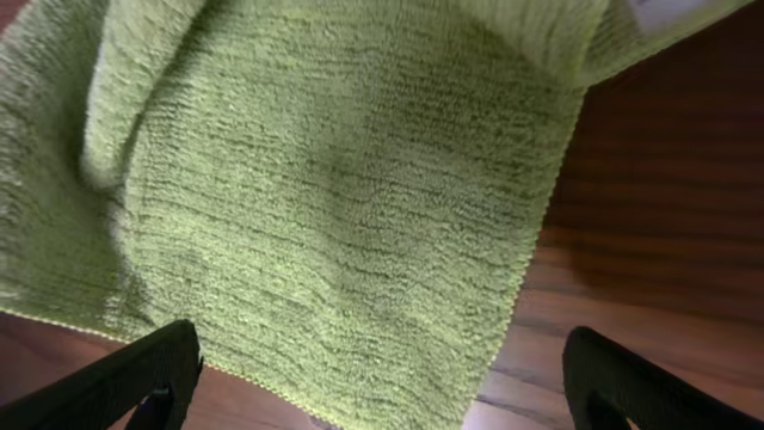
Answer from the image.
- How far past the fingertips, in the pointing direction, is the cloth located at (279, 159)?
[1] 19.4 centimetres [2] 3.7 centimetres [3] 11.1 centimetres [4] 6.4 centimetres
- [4] 6.4 centimetres
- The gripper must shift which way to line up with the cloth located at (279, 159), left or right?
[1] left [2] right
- [1] left
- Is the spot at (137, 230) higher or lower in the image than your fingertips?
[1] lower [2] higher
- [2] higher
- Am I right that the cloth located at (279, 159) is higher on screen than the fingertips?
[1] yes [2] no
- [1] yes
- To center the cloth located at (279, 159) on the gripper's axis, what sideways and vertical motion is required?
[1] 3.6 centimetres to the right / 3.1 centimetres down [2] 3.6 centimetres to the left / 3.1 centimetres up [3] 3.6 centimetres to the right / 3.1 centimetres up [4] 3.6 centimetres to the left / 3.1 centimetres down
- [2] 3.6 centimetres to the left / 3.1 centimetres up
